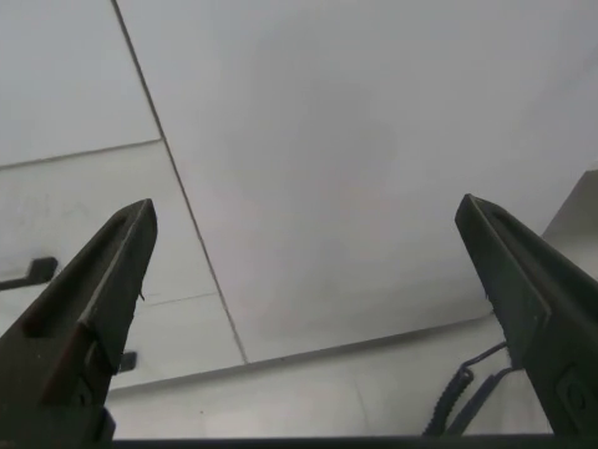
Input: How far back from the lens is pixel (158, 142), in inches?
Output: I'd estimate 11.3 inches.
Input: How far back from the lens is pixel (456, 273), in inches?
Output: I'd estimate 21.7 inches.
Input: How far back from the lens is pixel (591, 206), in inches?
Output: I'd estimate 30.7 inches.
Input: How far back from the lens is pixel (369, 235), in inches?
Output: I'd estimate 17.1 inches.
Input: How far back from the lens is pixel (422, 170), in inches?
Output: I'd estimate 14.7 inches.
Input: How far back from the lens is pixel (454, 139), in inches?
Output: I'd estimate 13.8 inches.
